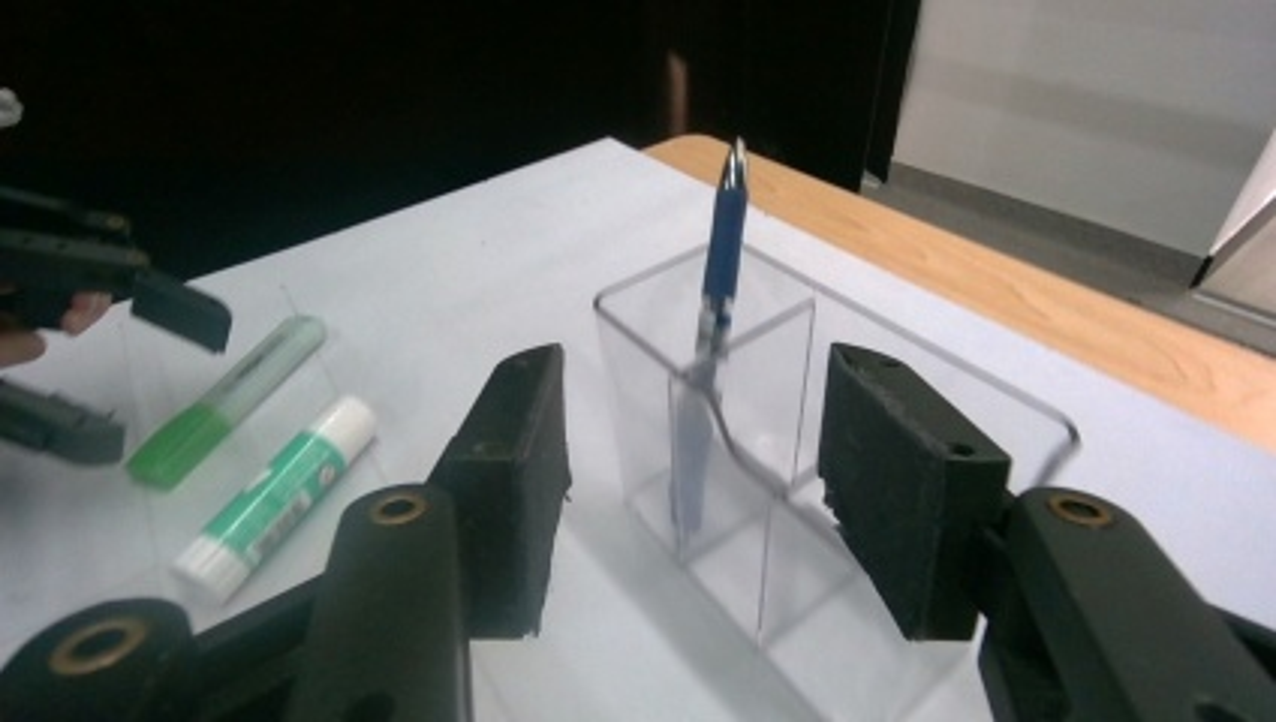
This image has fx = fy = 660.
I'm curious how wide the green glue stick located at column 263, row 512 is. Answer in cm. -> around 2.3 centimetres
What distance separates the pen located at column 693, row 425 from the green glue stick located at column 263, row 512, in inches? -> around 7.2 inches
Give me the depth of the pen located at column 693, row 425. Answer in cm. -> around 18.6 centimetres
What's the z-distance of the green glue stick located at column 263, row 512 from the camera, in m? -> around 0.256 metres
